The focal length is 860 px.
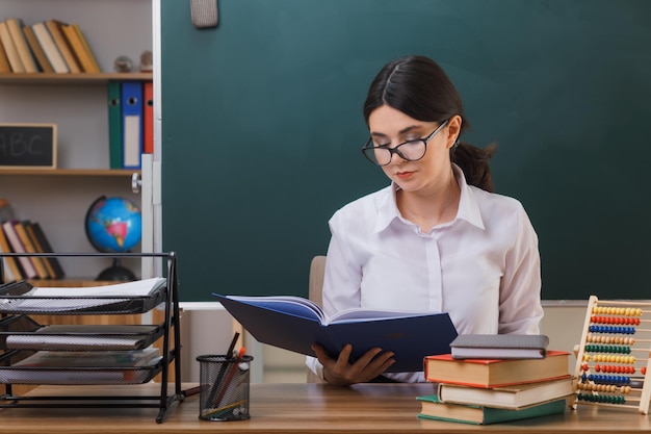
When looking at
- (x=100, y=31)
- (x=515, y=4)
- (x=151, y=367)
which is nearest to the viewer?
(x=151, y=367)

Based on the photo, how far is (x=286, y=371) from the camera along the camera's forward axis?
2947mm

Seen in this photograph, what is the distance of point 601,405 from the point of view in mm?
1426

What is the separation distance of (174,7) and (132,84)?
4.51 ft

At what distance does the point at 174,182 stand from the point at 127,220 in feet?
4.96

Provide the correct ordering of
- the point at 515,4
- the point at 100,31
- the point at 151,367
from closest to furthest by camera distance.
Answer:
the point at 151,367 → the point at 515,4 → the point at 100,31

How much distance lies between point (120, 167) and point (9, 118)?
2.30ft

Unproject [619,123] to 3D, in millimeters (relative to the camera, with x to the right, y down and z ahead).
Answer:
(951, -303, 2791)

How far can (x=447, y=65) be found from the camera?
2791 millimetres

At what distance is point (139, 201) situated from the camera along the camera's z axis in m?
4.40

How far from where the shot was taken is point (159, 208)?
9.20ft

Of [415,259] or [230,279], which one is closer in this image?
[415,259]

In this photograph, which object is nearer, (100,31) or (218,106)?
(218,106)

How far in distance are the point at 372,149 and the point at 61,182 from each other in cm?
305

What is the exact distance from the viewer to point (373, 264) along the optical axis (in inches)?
77.4

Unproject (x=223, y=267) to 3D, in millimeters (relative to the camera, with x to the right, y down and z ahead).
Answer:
(-333, 165, 2799)

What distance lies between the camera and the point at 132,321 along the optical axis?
141 inches

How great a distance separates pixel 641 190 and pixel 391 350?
1.55 meters

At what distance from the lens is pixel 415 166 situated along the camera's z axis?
70.6 inches

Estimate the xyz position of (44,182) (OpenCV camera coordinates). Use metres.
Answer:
(-1.47, -0.18, 4.49)

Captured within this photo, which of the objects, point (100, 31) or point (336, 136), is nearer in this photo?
point (336, 136)

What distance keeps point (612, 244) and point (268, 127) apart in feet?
3.86

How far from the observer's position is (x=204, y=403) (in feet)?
4.42
